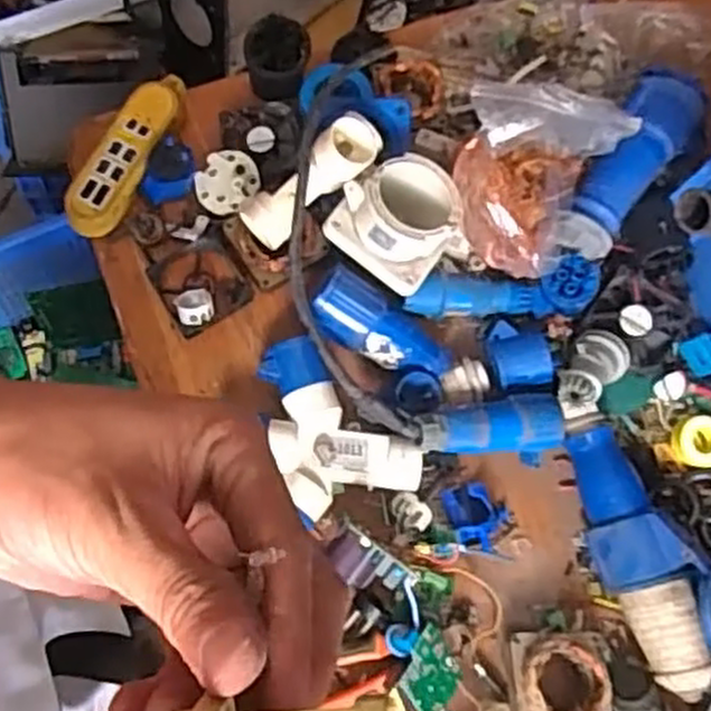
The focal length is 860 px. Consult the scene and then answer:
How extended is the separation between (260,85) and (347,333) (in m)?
0.278

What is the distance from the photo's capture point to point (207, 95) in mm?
896

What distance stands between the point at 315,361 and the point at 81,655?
36.3 centimetres

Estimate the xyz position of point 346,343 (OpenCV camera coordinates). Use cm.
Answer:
(-1.2, -1.2, 82.1)

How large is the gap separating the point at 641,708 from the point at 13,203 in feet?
4.412

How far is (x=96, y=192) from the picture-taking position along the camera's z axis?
2.750 ft

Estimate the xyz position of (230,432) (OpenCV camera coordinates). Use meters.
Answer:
(-0.035, 0.021, 0.233)

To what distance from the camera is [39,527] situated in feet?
0.687

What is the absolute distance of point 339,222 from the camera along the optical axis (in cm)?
79.9

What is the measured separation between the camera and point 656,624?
0.774 metres

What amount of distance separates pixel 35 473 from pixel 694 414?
767 mm

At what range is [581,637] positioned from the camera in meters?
0.784

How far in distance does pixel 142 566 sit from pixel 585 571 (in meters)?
0.705

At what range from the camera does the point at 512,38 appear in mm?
979

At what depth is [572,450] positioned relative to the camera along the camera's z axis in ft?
2.695

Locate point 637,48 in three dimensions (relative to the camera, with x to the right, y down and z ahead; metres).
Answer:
(0.313, -0.348, 1.002)

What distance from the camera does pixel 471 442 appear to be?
791 mm

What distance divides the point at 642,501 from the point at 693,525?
6.5 centimetres
